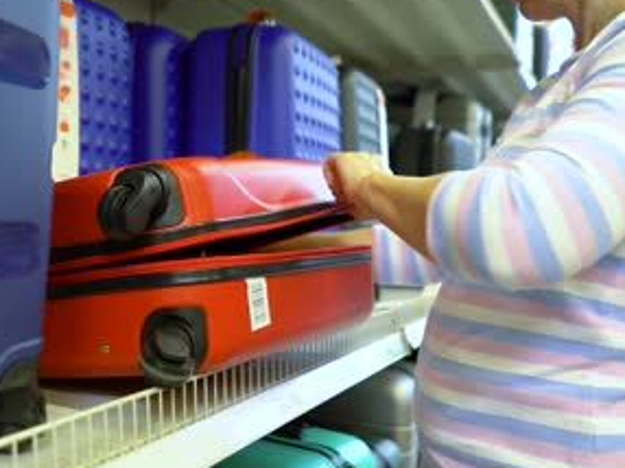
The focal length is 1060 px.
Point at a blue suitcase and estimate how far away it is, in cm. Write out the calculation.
Pixel: (103, 86)
Edge pixels: (99, 5), (108, 169)
Span in pixels = √((108 − 99)² + (169 − 5)²) = 164 px
True span ≈ 24.8 cm
Distance from the camera = focal length × true span ÷ span in pixels = 1060 × 24.8 ÷ 164 = 160.3 cm
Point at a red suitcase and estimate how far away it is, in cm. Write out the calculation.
Pixel: (193, 267)
Edge pixels: (49, 294), (368, 246)
Span in pixels = √((368 − 49)² + (294 − 246)²) = 323 px
True span ≈ 35.6 cm
Distance from the camera = focal length × true span ÷ span in pixels = 1060 × 35.6 ÷ 323 = 116.8 cm
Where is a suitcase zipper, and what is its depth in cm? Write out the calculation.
Pixel: (202, 276)
Edge pixels: (49, 291), (370, 256)
Span in pixels = √((370 − 49)² + (291 − 256)²) = 323 px
True span ≈ 34.5 cm
Distance from the camera = focal length × true span ÷ span in pixels = 1060 × 34.5 ÷ 323 = 113.2 cm
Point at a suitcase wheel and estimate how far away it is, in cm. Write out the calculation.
Pixel: (140, 202)
Edge pixels: (99, 224), (175, 184)
Span in pixels = √((175 − 99)² + (224 − 184)²) = 86 px
True span ≈ 9.2 cm
Distance from the camera = focal length × true span ÷ span in pixels = 1060 × 9.2 ÷ 86 = 113.4 cm
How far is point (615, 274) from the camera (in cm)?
119.6
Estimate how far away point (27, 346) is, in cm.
104.1
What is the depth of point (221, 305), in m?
1.146
